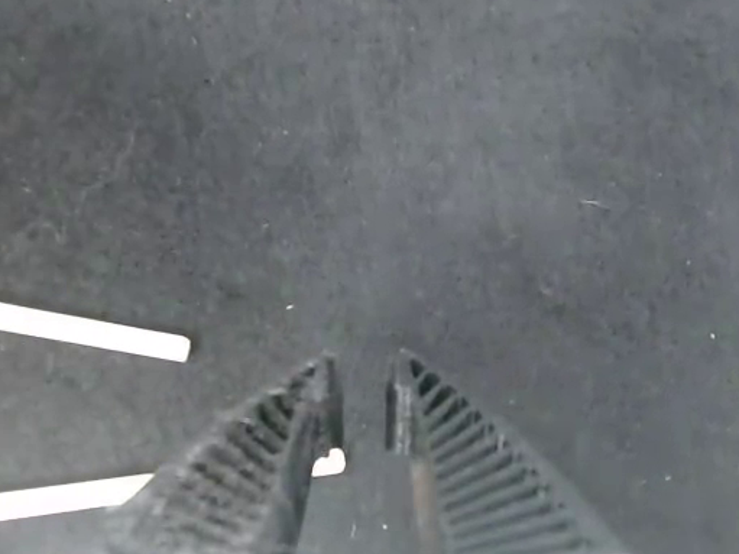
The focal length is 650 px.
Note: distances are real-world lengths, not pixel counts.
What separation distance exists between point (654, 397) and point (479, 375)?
4.9cm

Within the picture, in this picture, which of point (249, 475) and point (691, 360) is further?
point (691, 360)

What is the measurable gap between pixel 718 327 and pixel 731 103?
6.3 centimetres

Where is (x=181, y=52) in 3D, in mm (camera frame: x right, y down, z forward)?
(-47, -56, 168)

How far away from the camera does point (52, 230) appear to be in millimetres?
163

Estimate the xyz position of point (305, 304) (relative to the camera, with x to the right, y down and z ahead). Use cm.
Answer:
(-1.6, 0.7, 16.9)

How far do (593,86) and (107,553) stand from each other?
0.160 meters

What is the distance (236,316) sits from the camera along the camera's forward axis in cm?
16.7

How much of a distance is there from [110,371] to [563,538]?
4.73 inches

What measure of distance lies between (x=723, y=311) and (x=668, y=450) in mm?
41

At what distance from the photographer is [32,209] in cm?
16.3

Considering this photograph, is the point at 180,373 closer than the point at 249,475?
No

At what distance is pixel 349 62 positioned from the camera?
17.3 cm

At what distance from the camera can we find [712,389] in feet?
0.592

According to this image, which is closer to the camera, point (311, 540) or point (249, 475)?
point (249, 475)

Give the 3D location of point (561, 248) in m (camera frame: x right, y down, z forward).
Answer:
(0.052, -0.008, 0.176)

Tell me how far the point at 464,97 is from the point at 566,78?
29 mm

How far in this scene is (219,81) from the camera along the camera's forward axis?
16.9cm

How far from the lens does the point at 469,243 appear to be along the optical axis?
0.569 feet

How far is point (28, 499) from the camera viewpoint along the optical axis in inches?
6.27

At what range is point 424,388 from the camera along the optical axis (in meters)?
0.118
